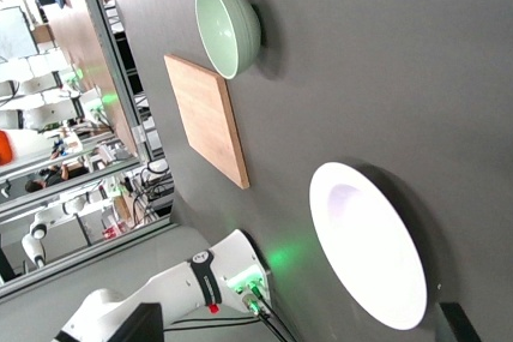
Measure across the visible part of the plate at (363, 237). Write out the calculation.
Real span: about 21.6 cm
Edges: (324, 164), (412, 327)
Apparent span = sqrt((412 - 324)^2 + (327 - 164)^2) = 185 px
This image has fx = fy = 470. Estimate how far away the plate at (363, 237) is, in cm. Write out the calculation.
Distance from the camera = focal length * real span / apparent span = 470 * 21.6 / 185 = 54.9 cm
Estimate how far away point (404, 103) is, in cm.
46.1
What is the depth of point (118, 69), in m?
2.051
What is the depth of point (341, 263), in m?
0.650
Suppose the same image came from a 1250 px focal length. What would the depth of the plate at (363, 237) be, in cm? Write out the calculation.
Distance from the camera = focal length * real span / apparent span = 1250 * 21.6 / 185 = 145.9 cm
